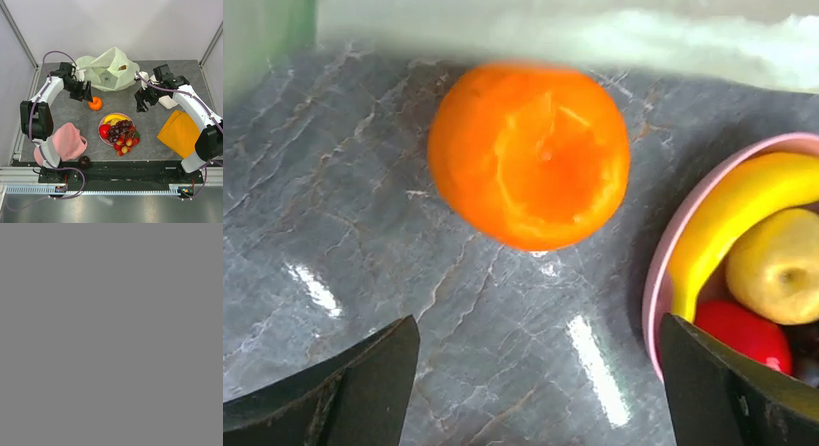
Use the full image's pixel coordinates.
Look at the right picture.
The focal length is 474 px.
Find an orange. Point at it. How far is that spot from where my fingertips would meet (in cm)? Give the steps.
Where the fingertips would meet: pixel (537, 326), depth ≈ 14.9 cm
Orange: pixel (530, 152), depth ≈ 18.1 cm
Ahead = object depth − fingertip depth = 18.1 − 14.9 = 3.2 cm
Right of the fingertips ≈ -0.3 cm
Down from the fingertips ≈ -6.3 cm
Total distance = √(ahead² + right² + down²) = √(3.2² + (-0.3)² + (-6.3)²) = 7.1 cm
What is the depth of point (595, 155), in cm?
19.2
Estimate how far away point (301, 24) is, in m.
0.176
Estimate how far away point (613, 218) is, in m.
0.279
